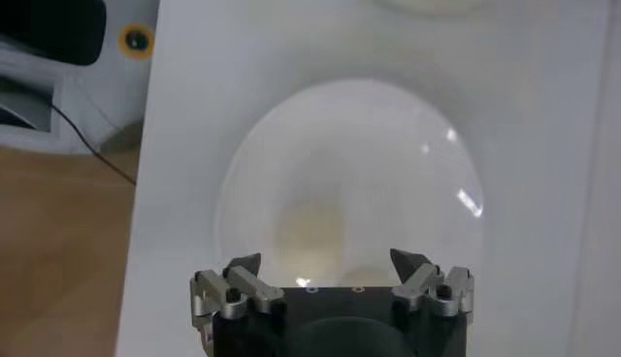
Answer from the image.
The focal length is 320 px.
Tell me how far into the scene the spot at pixel (308, 75) sits, measured from the camera. (Unit: mm)
358
Quick one: the spot at pixel (114, 125) nearer the lens than the spot at pixel (264, 58)? (yes/no)
no
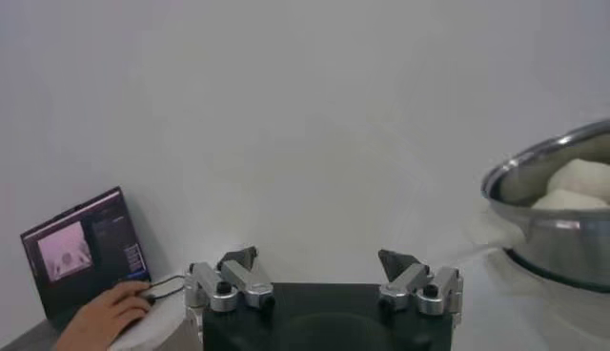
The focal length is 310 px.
Tell me how far into the scene the spot at pixel (142, 114) sits, measured from the camera. (Unit: mm)
763
Quick one: the spot at pixel (20, 88) nearer the lens than the spot at pixel (290, 24)? (yes/no)
no
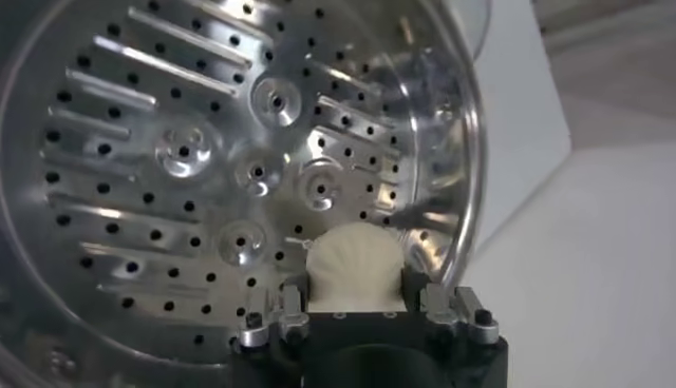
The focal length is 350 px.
Tell me how far into the scene the bun seen at (354, 271) sits, measured from the camera. (Unit: mm)
216
Quick one: the holed tray seen at (189, 158) nearer the lens than the spot at pixel (523, 125)? (yes/no)
yes
